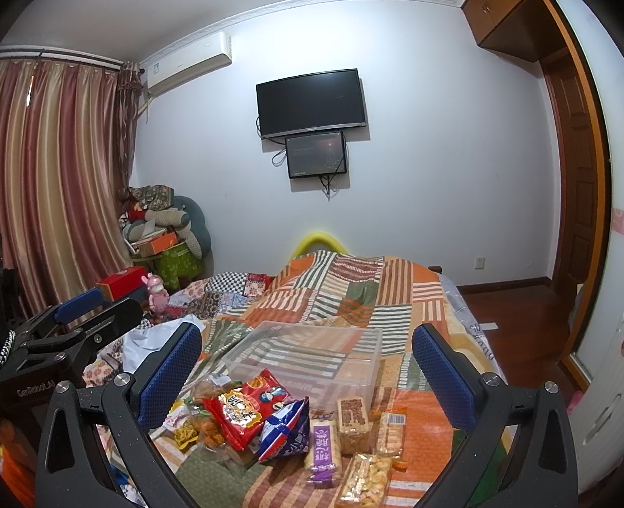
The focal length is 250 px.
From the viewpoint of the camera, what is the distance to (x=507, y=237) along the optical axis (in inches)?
60.51

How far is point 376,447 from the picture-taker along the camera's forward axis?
23.5 centimetres

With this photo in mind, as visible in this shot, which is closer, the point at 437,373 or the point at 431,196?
the point at 437,373

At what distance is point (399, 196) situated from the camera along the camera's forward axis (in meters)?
1.616

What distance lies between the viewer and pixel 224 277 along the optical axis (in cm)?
127.5

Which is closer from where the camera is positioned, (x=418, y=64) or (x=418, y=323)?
(x=418, y=323)

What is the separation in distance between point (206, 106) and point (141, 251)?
1.226 m

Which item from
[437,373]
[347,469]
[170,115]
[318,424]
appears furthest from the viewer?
[170,115]

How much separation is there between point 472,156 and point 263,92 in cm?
155.1

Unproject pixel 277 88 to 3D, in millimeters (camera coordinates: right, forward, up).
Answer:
(-230, 1452, 1145)

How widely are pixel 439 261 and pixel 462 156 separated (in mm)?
800

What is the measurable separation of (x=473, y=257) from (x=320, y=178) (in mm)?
1299

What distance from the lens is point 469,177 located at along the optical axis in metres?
1.474

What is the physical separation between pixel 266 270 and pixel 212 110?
1.368 meters

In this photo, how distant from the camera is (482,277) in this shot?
1669mm

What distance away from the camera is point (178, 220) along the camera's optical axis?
5.545 ft

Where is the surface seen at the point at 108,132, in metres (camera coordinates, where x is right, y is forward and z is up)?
(-1.710, 1.387, 1.035)

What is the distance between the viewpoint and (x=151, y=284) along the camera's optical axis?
1061 millimetres

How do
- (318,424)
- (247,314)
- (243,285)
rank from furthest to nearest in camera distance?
(243,285)
(247,314)
(318,424)

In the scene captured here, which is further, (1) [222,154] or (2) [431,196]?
(1) [222,154]

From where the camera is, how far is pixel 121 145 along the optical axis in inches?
61.48

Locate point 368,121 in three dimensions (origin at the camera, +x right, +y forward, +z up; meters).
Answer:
(0.384, 1.494, 0.893)

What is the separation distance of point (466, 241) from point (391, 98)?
1.157 meters
